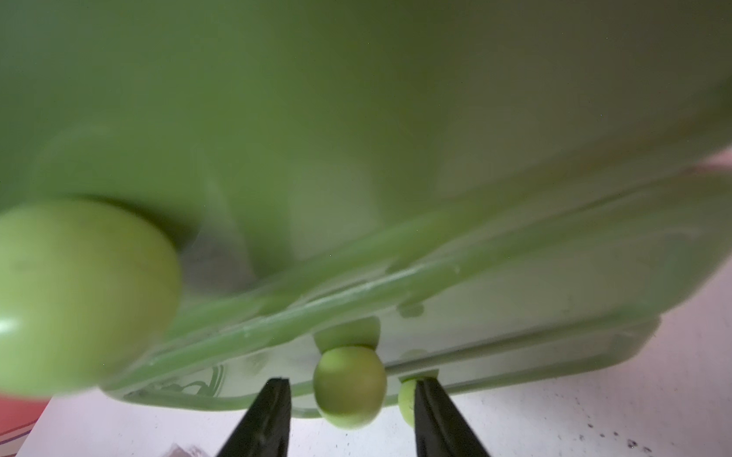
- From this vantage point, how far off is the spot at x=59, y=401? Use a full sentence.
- The image puts the spot at x=59, y=401 at a depth of 41.3 cm.
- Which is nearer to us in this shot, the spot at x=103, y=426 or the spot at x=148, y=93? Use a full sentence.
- Looking at the spot at x=103, y=426 and the spot at x=148, y=93, what sits nearer the lens is the spot at x=148, y=93.
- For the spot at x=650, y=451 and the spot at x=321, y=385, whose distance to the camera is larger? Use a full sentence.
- Measured from the camera, the farther of the spot at x=650, y=451 and the spot at x=321, y=385 is the spot at x=650, y=451.
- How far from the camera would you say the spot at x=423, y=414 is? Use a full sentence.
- The spot at x=423, y=414 has a depth from the camera of 8.6 cm.
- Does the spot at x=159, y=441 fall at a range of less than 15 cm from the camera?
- Nope.
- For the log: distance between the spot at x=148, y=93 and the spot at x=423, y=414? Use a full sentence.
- A string stretched from the spot at x=148, y=93 to the spot at x=423, y=414 would measure 9.5 cm.
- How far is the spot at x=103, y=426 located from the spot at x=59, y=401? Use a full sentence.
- A string stretched from the spot at x=103, y=426 to the spot at x=59, y=401 would measure 16.0 cm.
